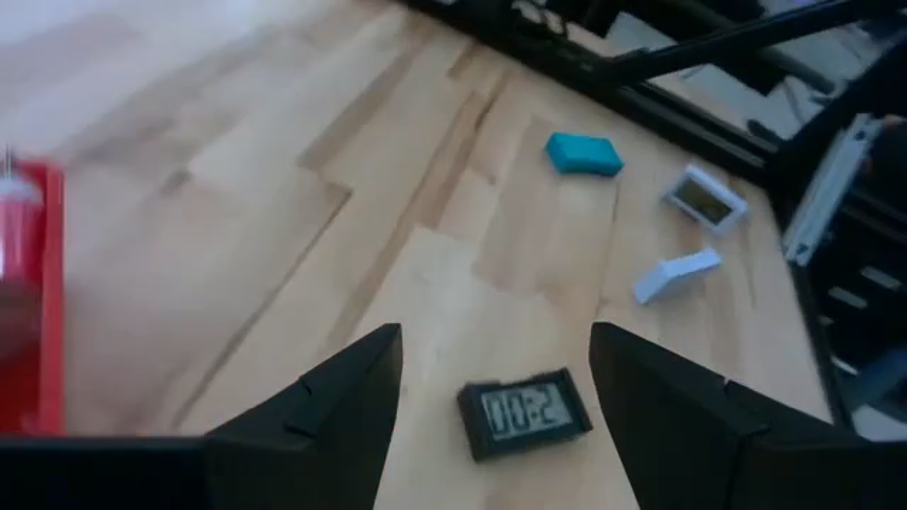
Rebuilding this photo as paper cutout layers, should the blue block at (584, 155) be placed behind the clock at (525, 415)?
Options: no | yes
yes

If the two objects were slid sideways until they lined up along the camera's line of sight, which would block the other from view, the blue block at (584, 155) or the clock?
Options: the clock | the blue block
the clock

